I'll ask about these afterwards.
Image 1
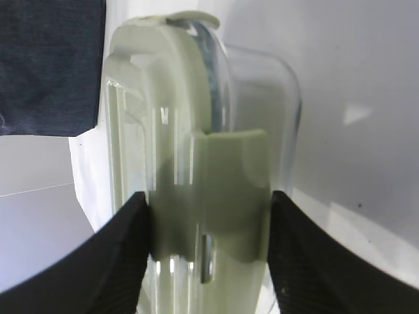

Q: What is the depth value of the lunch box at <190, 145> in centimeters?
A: 9.3
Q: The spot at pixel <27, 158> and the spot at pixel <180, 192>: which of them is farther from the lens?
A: spot at pixel <27, 158>
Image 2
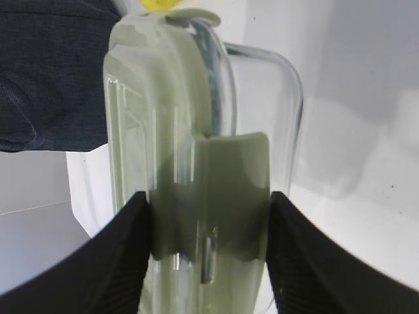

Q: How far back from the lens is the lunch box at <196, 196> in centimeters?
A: 9.6
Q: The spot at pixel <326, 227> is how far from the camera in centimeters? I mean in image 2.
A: 19.9
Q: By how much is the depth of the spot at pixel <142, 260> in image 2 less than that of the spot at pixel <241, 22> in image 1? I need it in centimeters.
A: 6.6
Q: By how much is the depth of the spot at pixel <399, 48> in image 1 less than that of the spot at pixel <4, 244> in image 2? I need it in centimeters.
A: 106.9
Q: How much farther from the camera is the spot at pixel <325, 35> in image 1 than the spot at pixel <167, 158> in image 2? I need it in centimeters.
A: 2.2
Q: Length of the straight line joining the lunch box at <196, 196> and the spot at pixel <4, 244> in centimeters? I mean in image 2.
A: 135.1
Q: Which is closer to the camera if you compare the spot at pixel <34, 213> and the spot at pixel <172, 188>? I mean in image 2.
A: spot at pixel <172, 188>
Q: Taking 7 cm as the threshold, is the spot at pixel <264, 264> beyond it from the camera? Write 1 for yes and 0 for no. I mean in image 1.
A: 1
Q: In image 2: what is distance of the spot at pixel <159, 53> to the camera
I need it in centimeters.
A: 10.5
